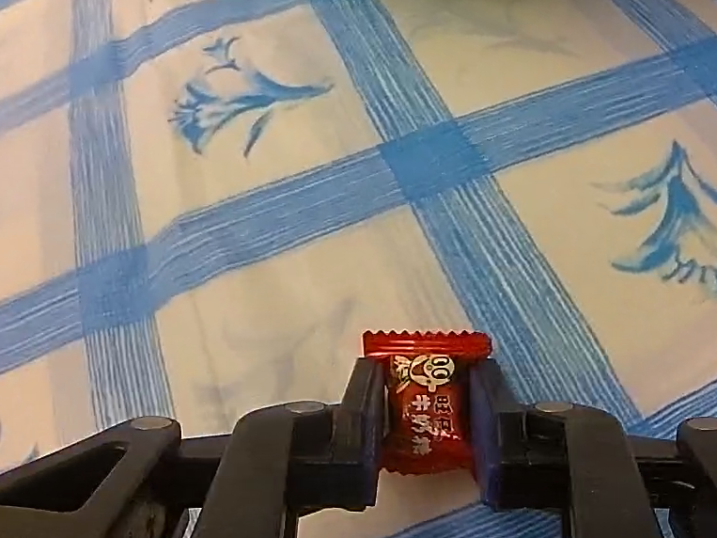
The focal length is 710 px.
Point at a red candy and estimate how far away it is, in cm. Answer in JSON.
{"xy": [424, 362], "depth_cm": 14.0}
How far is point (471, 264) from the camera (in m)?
0.198
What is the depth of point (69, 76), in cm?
27.8
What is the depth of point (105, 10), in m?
0.306
